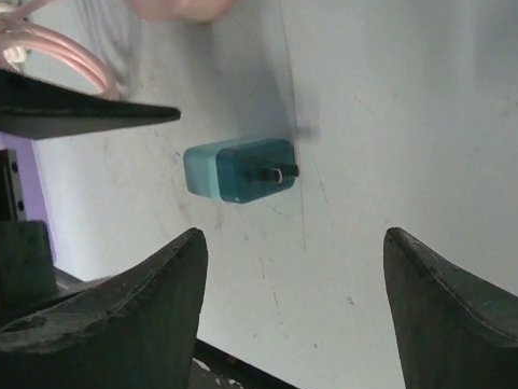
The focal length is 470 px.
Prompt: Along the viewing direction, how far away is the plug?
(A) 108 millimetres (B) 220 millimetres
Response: (B) 220 millimetres

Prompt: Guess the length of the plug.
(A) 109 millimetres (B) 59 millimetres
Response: (B) 59 millimetres

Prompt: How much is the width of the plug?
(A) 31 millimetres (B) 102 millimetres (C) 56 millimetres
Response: (A) 31 millimetres

